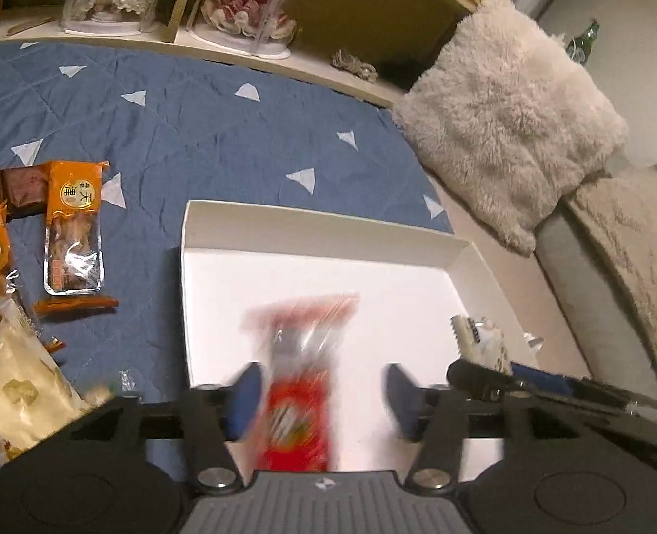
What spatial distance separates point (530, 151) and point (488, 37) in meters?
0.214

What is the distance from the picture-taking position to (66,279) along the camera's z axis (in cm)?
20.2

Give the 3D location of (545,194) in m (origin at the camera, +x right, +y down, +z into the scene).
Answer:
(0.382, -0.132, 0.554)

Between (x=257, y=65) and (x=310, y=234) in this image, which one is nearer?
(x=310, y=234)

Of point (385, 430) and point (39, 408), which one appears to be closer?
point (39, 408)

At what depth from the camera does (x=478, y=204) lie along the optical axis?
58.6 centimetres

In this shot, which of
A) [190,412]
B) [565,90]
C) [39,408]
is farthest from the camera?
[565,90]

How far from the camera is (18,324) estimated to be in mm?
146

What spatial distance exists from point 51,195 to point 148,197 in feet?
0.315

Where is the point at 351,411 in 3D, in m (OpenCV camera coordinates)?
(0.018, 0.112, 0.267)

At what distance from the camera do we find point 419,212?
49.1 cm

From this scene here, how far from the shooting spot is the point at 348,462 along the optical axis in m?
0.238

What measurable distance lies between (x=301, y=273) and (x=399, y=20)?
0.787m

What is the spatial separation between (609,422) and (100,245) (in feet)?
1.061

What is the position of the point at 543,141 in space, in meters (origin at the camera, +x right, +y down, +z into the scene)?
(0.360, -0.215, 0.509)

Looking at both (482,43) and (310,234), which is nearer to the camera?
(310,234)

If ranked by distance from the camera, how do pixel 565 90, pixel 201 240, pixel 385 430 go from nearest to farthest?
1. pixel 385 430
2. pixel 201 240
3. pixel 565 90

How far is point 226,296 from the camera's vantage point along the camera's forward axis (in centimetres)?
28.3

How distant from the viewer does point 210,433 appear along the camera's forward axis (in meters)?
0.073

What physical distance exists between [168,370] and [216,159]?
23.2cm

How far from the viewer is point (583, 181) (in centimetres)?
56.8

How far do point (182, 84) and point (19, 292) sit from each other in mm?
355

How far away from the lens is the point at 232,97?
1.461ft
